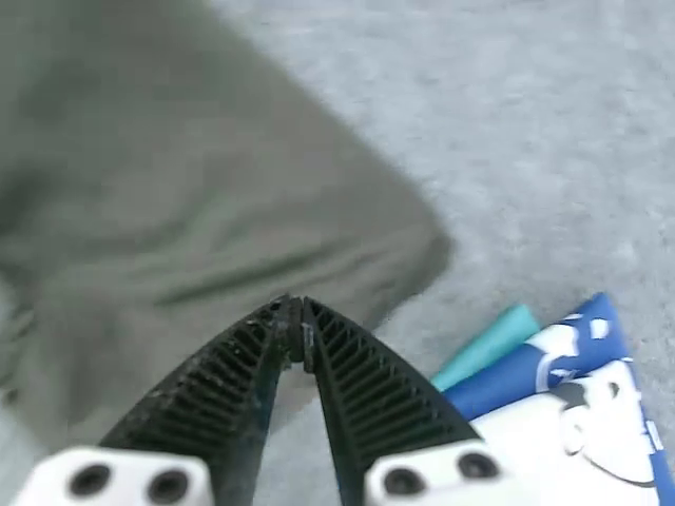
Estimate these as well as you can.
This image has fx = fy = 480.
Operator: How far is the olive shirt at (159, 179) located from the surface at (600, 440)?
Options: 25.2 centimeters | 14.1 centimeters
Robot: 25.2 centimeters
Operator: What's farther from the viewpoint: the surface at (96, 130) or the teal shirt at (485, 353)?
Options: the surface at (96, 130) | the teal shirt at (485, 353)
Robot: the teal shirt at (485, 353)
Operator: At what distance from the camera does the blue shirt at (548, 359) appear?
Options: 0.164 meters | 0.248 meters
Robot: 0.248 meters
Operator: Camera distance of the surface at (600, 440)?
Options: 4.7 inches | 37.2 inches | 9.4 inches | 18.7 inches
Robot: 9.4 inches
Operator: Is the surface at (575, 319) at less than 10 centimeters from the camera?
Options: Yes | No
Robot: No
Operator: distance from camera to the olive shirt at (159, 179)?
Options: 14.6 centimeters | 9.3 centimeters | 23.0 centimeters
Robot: 23.0 centimeters
